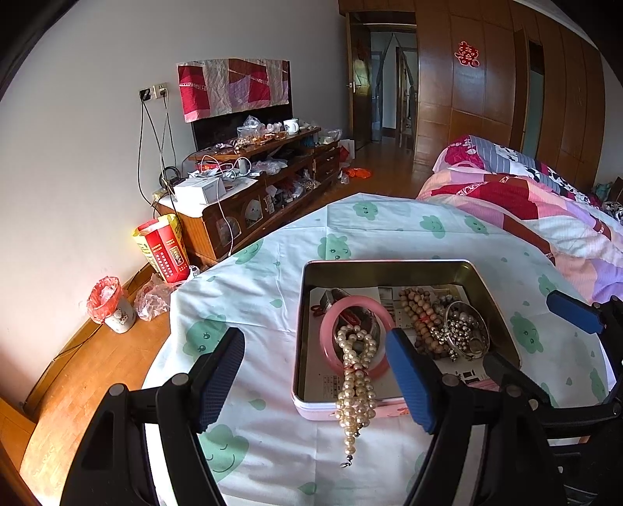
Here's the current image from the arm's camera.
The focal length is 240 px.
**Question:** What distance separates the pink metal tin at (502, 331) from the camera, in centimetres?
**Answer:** 16.9 centimetres

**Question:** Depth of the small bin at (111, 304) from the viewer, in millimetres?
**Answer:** 780 millimetres

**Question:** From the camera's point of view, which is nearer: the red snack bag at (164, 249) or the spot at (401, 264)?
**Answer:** The spot at (401, 264)

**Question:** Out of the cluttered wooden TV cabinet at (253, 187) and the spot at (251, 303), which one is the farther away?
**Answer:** The cluttered wooden TV cabinet at (253, 187)

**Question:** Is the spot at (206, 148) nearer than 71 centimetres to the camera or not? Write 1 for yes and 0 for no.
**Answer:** 0

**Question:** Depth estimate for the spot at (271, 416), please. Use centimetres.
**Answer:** 16.4 centimetres

